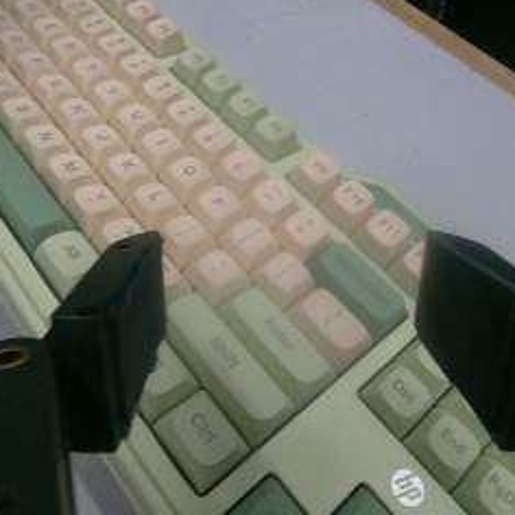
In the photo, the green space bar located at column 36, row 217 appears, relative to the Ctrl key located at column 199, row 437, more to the left.
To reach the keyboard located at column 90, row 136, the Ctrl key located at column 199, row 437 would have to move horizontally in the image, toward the left.
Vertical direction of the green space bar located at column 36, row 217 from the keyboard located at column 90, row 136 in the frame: down
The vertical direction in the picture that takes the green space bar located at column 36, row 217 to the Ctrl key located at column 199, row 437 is down.
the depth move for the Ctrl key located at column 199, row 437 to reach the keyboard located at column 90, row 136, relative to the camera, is farther
